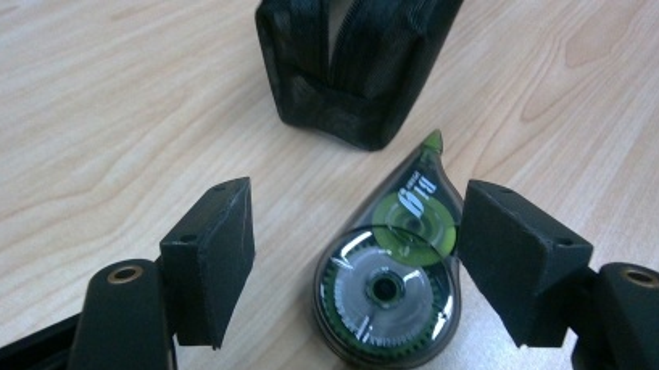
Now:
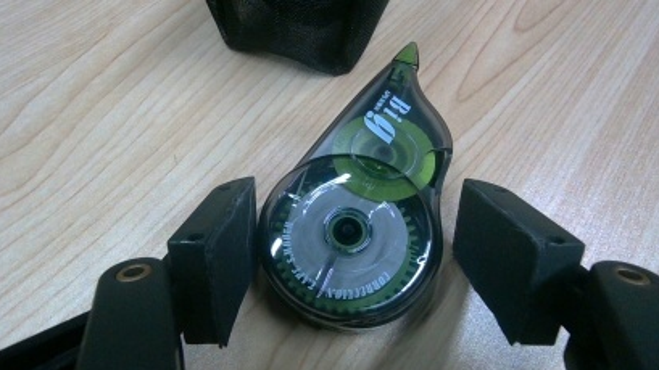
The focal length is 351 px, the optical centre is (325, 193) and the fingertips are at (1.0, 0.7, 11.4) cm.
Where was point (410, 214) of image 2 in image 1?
[434, 277]
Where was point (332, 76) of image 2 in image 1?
[369, 152]
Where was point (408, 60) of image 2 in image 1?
[434, 145]
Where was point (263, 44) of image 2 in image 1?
[312, 121]
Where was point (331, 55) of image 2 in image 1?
[369, 135]
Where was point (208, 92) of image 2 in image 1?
[266, 159]
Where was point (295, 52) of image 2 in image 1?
[339, 130]
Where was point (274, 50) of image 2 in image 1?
[321, 127]
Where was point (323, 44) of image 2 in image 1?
[363, 126]
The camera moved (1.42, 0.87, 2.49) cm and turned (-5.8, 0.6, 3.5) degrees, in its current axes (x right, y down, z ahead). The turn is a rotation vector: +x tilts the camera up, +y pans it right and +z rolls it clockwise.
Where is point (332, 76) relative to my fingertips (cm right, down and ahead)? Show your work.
Match in image 1: (369, 152)
Lens distortion: small
Corrected for the turn = (369, 152) rotated by (5.8, -0.6, -3.5) degrees = (362, 113)
Parallax in y = 113 - 76 = 37 px
Pixels from centre = 113 - 193 = -80 px
Depth = (focal length * move down - pixels from centre * move ahead) / parallax = (351 * 0.87 - (-80) * 2.49) / 37 = (305.37 - (-199.2)) / 37 = 504.57 / 37 = 13.6 cm
Right of the camera = (x - centre x) * depth / focal length = (332 - 325) * 13.6 / 351 = 0.3 cm
Down from the camera = (y - centre y) * depth / focal length = (76 - 193) * 13.6 / 351 = -4.5 cm
Offset = (right, down, depth) - fingertips = (0.3, -4.5, 13.6) - (1.0, 0.7, 11.4) = (-0.7, -5.2, 2.2) cm
Between the fingers? no
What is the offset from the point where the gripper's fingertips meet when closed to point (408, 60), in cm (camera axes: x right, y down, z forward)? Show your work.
Match in image 1: (434, 145)
Lens distortion: small
Corrected for the turn = (434, 145) rotated by (5.8, -0.6, -3.5) degrees = (428, 102)
Parallax in y = 102 - 60 = 42 px
Pixels from centre = 102 - 193 = -91 px
Depth = (focal length * move down - pixels from centre * move ahead) / parallax = (351 * 0.87 - (-91) * 2.49) / 42 = (305.37 - (-226.59)) / 42 = 531.96 / 42 = 12.7 cm
Right of the camera = (x - centre x) * depth / focal length = (408 - 325) * 12.7 / 351 = 3.0 cm
Down from the camera = (y - centre y) * depth / focal length = (60 - 193) * 12.7 / 351 = -4.8 cm
Offset = (right, down, depth) - fingertips = (3.0, -4.8, 12.7) - (1.0, 0.7, 11.4) = (2.0, -5.5, 1.3) cm
Between the fingers? no
